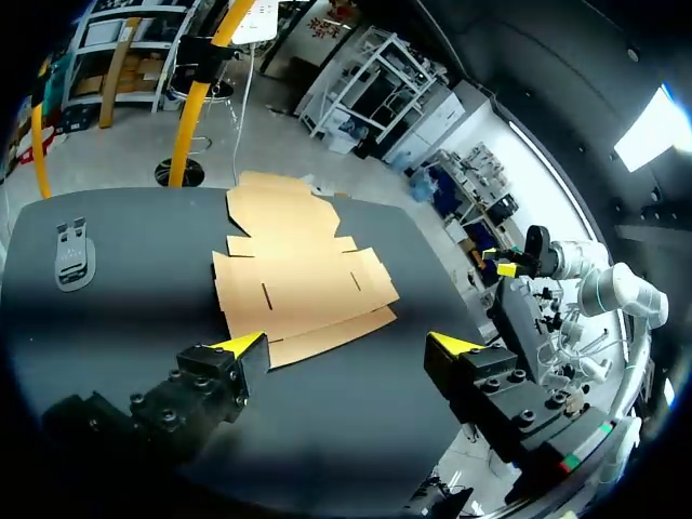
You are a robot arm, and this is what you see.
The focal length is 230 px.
Report the depth value at the spot at (495, 83).
2.99 metres
Estimate the distance from the camera to the spot at (398, 288).
0.54 metres
Say whether the spot at (510, 244) is located less than 8 metres from the camera that shot this.
yep
Is the box seen at (297, 270) more than 0.2 metres from where the picture was taken?
yep
distance camera the spot at (275, 102)
2.80 metres
So how far is the spot at (275, 102) from the spot at (183, 336)?
3.65 metres
Depth to the spot at (260, 105), please.
2.48 metres
ok so the spot at (363, 197) and the spot at (183, 336), which one is further away from the camera in this shot
the spot at (363, 197)
